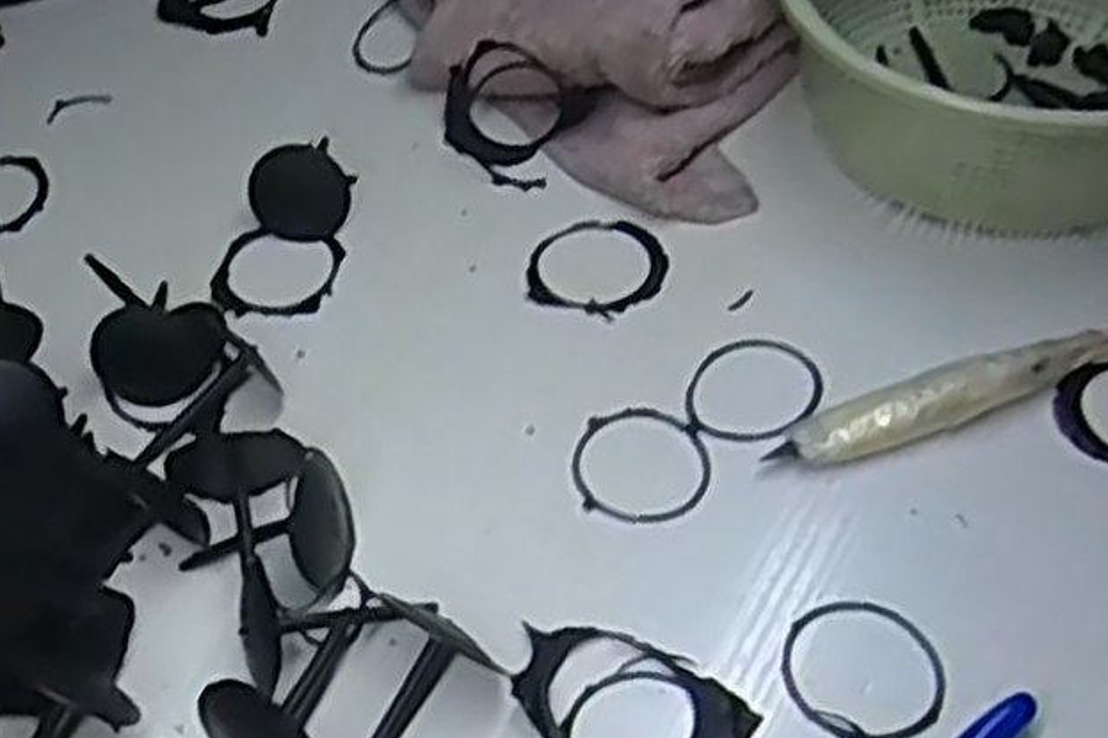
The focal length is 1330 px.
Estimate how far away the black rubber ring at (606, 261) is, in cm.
48.7
